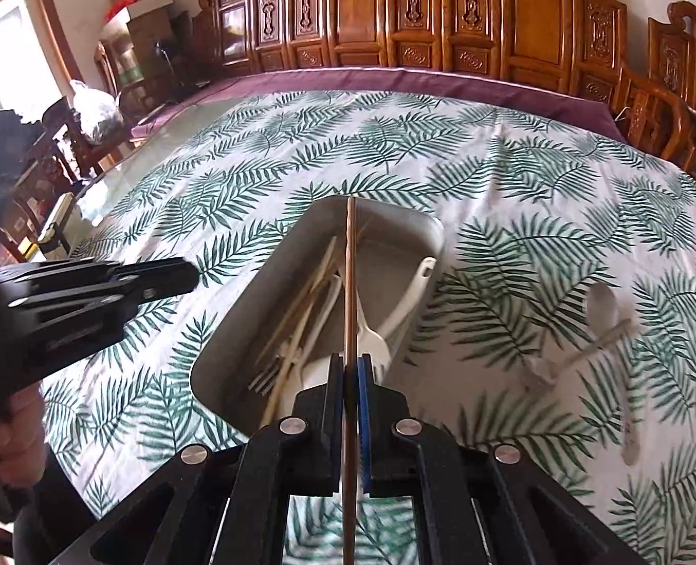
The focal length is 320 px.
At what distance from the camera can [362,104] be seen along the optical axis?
21.26 inches

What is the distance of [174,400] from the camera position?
0.782ft

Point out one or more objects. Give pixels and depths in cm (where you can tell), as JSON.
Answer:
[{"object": "brown chopstick", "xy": [350, 274]}, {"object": "clear spoon", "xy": [601, 309]}, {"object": "metal tray", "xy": [229, 345], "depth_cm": 22.4}]

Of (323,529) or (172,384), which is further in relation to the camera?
(172,384)

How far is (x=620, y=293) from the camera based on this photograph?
0.230 meters

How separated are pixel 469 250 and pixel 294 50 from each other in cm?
140.5

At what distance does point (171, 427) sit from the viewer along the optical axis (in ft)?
0.732

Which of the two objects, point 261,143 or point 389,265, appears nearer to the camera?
point 389,265

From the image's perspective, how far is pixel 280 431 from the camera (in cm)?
7.7

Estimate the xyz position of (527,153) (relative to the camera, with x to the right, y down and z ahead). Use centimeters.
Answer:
(26.2, -19.0, 38.2)

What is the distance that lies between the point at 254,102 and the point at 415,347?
0.694 meters

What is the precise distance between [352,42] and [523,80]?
0.700 m

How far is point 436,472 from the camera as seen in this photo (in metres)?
0.062

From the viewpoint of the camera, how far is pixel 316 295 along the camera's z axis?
0.270 meters

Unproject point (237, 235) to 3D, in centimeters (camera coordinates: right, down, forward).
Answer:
(-13.0, -5.6, 35.5)

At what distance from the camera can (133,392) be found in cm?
24.7

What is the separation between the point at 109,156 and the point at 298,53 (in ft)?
3.769

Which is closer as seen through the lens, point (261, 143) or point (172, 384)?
point (172, 384)
